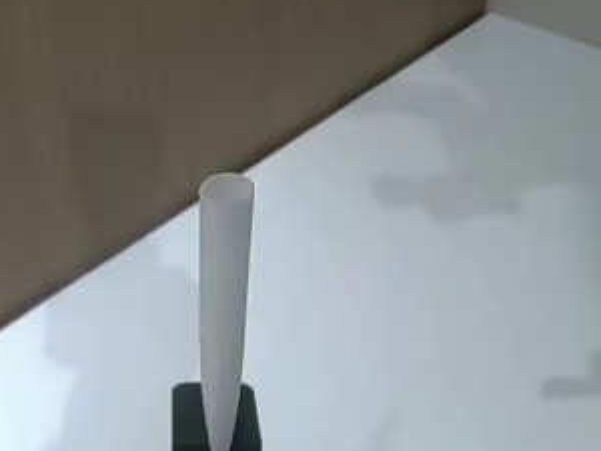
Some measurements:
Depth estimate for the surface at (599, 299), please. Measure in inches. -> 18.8
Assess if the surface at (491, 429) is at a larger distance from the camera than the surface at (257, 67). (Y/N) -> N
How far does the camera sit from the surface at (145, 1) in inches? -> 15.4
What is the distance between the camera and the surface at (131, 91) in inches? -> 16.2
